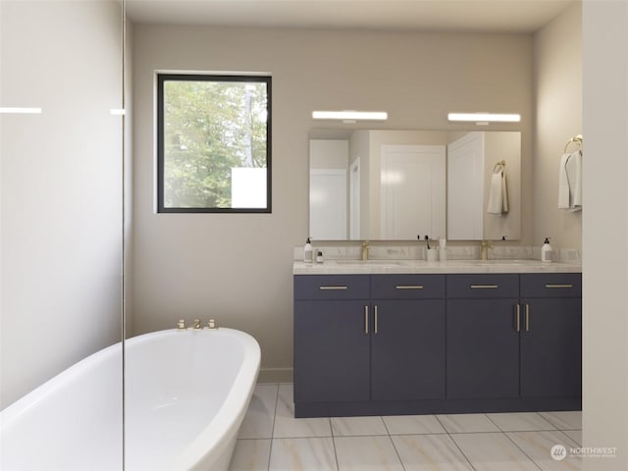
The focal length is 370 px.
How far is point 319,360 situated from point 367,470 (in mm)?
652

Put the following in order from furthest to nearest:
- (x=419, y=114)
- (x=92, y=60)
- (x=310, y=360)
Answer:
(x=419, y=114)
(x=310, y=360)
(x=92, y=60)

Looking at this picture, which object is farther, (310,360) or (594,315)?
(310,360)

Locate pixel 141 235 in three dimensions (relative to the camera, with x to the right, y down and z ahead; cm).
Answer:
(-128, 0, 272)

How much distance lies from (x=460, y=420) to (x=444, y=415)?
0.10 meters

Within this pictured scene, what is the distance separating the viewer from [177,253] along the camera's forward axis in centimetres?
275

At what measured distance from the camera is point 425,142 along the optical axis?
2.82m

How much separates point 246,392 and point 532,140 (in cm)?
280

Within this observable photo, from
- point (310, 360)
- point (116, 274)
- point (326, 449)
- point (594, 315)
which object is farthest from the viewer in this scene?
point (310, 360)

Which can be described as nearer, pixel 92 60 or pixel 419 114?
pixel 92 60

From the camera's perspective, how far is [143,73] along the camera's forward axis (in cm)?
271

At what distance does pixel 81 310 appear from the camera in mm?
409

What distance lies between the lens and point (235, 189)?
2.86m

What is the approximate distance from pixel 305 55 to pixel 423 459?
2.71 m

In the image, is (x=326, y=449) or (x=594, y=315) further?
(x=326, y=449)

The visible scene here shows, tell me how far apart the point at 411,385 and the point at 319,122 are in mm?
1942

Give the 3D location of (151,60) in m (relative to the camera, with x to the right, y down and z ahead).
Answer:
(-1.20, -1.30, 2.71)

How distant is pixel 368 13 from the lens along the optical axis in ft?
8.41

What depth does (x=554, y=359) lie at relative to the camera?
2291 millimetres

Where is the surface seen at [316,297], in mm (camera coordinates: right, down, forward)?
(15, 382, 2240)

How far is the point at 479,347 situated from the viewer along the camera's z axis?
227 cm

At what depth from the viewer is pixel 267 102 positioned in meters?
2.86

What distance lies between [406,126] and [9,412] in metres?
2.90
